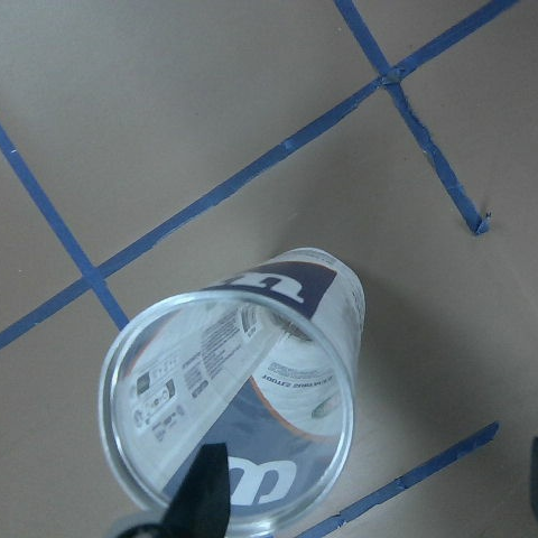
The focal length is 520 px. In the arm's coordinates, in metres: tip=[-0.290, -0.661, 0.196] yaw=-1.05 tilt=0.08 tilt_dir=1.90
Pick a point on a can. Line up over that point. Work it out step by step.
Can: pixel (241, 363)
Going straight down, the gripper lands at: (376, 329)
Offset right in the image ~ -0.068 m
Offset up in the image ~ 0.002 m
Image right, in the arm's axes = (cos(yaw), sin(yaw)) = (cos(-1.05), sin(-1.05)) = (0.498, -0.867)
Image up, in the arm's axes = (-sin(yaw), cos(yaw)) = (0.867, 0.498)
Move = offset right * image right + offset up * image up = -0.068 * (0.498, -0.867) + 0.002 * (0.867, 0.498) = (-0.032, 0.060) m
Goal = tip + move = (-0.290, -0.661) + (-0.032, 0.060) = (-0.322, -0.601) m
Length of the move = sqrt((-0.032)**2 + 0.060**2) = 0.068 m
Lined up to begin with (within 0.02 m)? 0.068 >= 0.02, so no
